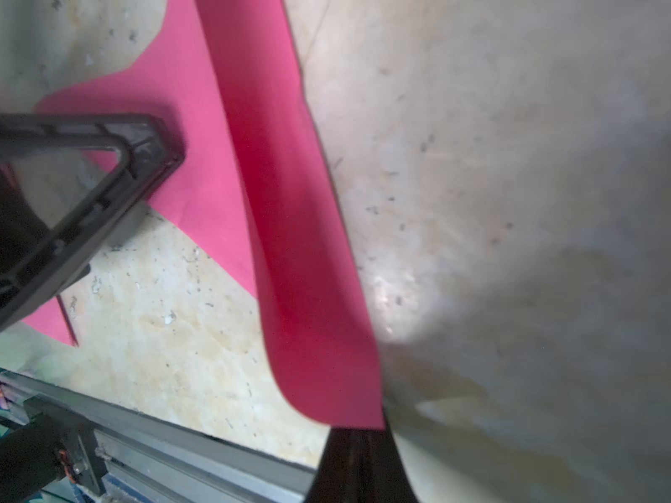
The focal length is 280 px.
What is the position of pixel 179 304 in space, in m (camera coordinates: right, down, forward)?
(-0.077, 0.024, 0.146)

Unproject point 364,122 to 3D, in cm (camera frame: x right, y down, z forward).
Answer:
(0.8, -3.2, 7.3)

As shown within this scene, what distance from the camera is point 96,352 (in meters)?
0.227

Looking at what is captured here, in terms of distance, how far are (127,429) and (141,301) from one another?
0.123m

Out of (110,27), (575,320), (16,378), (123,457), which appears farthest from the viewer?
(16,378)

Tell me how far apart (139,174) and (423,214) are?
0.320 ft

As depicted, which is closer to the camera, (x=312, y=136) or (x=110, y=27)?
(x=312, y=136)

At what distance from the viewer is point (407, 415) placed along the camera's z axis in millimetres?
89

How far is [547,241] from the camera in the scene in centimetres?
5.8

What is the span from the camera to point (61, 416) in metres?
0.291

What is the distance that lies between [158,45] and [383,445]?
14.1 cm

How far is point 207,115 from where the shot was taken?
0.320 feet

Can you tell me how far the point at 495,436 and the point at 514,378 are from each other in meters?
0.019

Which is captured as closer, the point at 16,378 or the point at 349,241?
the point at 349,241

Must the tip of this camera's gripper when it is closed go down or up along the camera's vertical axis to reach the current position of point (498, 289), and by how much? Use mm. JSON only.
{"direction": "up", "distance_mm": 40}

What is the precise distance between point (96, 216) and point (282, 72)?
0.251 ft

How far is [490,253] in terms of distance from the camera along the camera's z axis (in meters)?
0.065

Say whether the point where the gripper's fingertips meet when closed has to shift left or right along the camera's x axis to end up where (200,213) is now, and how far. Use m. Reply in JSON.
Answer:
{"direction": "left", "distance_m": 0.060}

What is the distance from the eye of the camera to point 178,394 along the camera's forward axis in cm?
17.1

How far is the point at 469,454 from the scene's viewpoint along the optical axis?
0.266 ft

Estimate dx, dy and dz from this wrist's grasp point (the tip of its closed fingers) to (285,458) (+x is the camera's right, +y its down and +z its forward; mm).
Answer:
(-28, 37, 33)

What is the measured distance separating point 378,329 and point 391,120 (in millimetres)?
56

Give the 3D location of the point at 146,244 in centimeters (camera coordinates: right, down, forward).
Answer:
(-9.4, -0.4, 14.7)

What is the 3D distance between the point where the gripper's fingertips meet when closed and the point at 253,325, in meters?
0.050

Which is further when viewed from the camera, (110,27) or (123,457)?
(123,457)

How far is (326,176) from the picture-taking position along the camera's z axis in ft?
0.264

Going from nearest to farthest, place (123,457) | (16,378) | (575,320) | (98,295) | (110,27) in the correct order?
(575,320), (110,27), (98,295), (123,457), (16,378)
